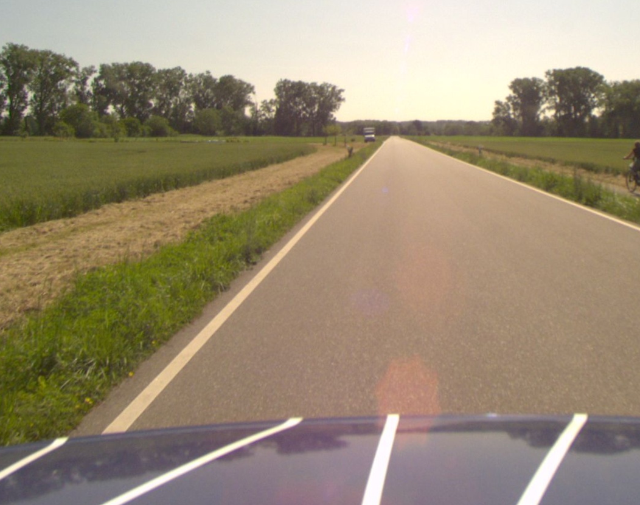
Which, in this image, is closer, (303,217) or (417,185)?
(303,217)

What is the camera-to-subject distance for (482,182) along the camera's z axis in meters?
18.1

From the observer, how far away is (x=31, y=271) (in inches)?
366

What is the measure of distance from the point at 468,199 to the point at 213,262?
27.8ft

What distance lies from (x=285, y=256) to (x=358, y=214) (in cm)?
390

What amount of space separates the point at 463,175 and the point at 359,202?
873 cm

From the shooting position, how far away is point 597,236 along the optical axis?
8770 millimetres

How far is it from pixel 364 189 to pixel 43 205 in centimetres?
819

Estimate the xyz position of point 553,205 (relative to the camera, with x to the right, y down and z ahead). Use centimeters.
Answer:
(555, -104, 1250)

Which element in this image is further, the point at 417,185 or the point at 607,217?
the point at 417,185

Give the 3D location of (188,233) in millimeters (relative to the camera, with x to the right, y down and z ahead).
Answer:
(-2457, -448, 11432)

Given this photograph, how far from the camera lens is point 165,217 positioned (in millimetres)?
14584

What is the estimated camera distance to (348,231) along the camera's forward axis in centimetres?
966

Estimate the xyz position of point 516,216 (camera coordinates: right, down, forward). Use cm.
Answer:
(408, -72, 1098)

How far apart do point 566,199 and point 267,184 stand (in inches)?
498

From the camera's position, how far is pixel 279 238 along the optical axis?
9.22 m

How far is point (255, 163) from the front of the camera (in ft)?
106

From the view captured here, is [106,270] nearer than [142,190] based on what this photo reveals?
Yes

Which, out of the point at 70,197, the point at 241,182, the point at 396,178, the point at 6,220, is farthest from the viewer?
the point at 241,182

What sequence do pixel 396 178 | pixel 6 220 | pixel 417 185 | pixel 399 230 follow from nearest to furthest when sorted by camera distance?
pixel 399 230 < pixel 6 220 < pixel 417 185 < pixel 396 178

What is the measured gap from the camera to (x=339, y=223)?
1054 cm

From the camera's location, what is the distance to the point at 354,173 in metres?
22.7

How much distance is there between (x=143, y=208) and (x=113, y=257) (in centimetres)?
717
